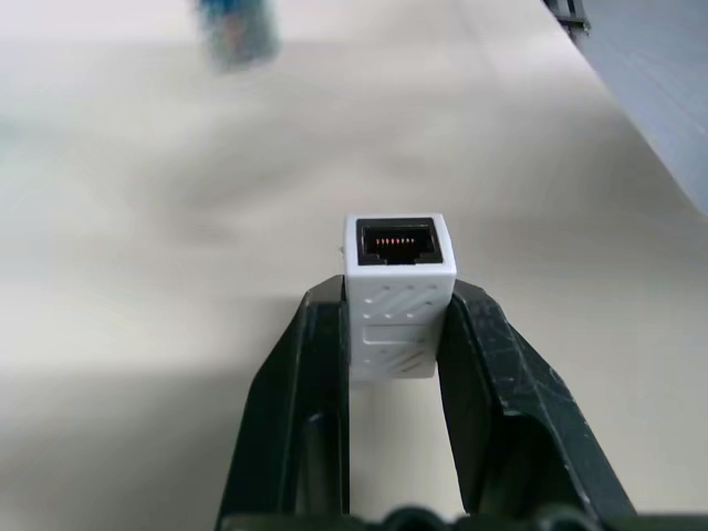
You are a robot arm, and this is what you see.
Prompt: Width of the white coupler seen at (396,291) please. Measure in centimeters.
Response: For the white coupler seen at (396,291), the width is 2.0 cm.

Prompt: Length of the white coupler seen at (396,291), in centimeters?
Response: The longest visible dimension of the white coupler seen at (396,291) is 3.6 cm.

